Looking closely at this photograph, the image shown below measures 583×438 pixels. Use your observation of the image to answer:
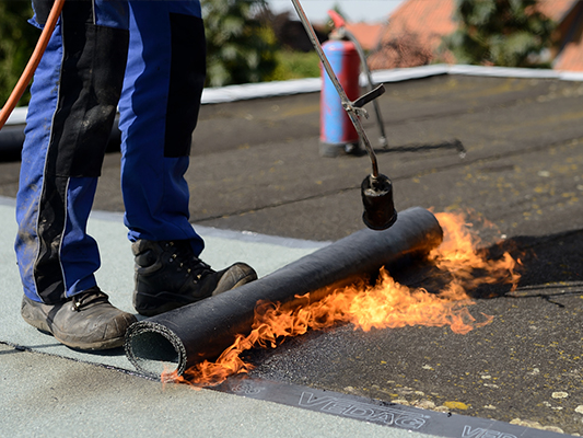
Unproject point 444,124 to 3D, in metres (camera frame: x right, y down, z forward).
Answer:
(1.70, -1.05, 7.91)

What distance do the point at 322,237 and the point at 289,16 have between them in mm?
22352

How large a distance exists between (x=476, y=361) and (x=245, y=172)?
3641 mm

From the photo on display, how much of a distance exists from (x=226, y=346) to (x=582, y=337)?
119 centimetres

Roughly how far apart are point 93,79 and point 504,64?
22297mm

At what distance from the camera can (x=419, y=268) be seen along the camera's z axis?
122 inches

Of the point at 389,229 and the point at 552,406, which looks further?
the point at 389,229

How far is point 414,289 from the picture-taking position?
284 centimetres

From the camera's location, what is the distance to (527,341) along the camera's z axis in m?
2.36

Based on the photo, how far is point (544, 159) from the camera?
591 centimetres

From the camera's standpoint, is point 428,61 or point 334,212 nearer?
point 334,212

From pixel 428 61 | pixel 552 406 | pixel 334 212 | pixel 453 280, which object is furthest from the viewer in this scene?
pixel 428 61

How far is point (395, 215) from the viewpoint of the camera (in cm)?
252

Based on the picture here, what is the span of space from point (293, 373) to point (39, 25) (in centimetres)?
137

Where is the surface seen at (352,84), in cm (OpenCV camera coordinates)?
(53, -116, 616)

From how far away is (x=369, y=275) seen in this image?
2.79m

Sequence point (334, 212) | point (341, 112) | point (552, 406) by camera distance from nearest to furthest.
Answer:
point (552, 406), point (334, 212), point (341, 112)

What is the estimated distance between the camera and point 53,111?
2.23 meters

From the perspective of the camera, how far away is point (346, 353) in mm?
2274

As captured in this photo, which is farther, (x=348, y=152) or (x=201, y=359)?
(x=348, y=152)

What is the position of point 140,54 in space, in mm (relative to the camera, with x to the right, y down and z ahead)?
(-537, -586, 2523)

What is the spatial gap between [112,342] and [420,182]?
3.39 m

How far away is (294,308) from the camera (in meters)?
2.46
